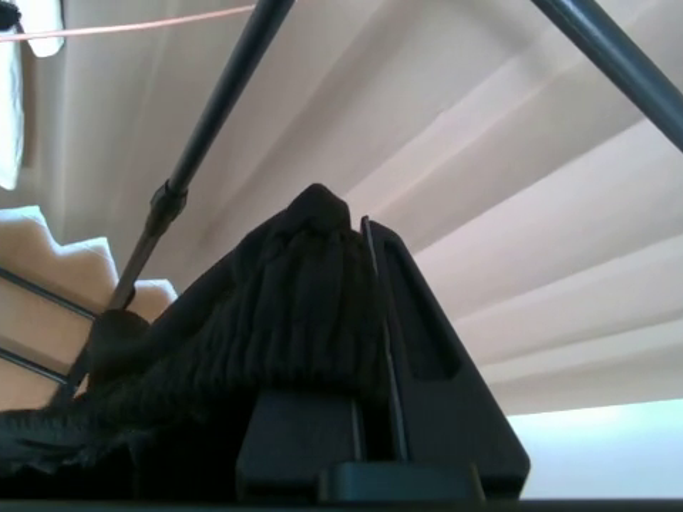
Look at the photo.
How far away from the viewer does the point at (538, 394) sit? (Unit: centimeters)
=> Roughly 110.2 cm.
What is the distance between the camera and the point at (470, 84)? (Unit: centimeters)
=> The point at (470, 84) sits about 51.3 cm away.
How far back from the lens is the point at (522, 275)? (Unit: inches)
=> I'd estimate 29.4 in.
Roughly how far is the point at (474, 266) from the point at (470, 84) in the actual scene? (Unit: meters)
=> That's roughly 0.334 m.
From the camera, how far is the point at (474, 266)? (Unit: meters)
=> Estimated at 0.763 m.
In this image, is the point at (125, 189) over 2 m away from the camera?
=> no
